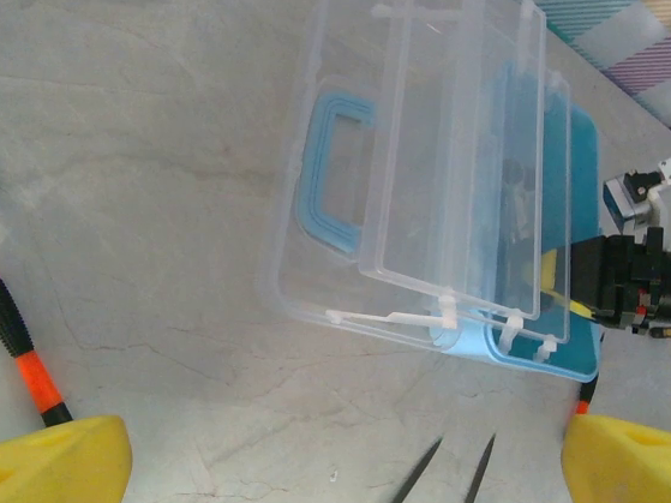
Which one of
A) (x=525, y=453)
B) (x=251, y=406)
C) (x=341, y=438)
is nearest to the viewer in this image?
(x=251, y=406)

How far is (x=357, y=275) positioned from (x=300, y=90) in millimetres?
153

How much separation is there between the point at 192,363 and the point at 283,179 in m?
0.15

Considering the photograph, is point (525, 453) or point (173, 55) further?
point (525, 453)

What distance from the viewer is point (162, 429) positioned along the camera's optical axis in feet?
0.92

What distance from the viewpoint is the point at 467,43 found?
318mm

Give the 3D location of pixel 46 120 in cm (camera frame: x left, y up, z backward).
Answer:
(16.8, 7.6, -27.5)

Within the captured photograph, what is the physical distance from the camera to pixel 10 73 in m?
0.27

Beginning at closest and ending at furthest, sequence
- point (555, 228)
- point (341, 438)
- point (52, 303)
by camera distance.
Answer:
point (52, 303), point (341, 438), point (555, 228)

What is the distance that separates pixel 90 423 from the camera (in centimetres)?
8.4

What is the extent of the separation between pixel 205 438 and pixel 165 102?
0.721 feet

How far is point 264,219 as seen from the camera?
34.0 centimetres

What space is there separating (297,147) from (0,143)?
18.8cm

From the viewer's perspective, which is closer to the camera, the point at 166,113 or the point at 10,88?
the point at 10,88

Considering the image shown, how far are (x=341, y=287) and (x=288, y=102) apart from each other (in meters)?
0.15

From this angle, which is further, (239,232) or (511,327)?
(239,232)

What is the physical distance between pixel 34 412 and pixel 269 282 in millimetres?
156

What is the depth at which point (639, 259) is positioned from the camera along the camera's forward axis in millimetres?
342

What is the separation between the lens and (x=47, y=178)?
0.27 meters

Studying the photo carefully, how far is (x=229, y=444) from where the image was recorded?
29.9 centimetres

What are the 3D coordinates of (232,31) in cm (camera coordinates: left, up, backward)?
(7.6, 16.3, -35.3)

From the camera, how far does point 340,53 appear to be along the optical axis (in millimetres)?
405

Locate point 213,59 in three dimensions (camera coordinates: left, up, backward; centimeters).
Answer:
(8.7, 13.7, -34.0)
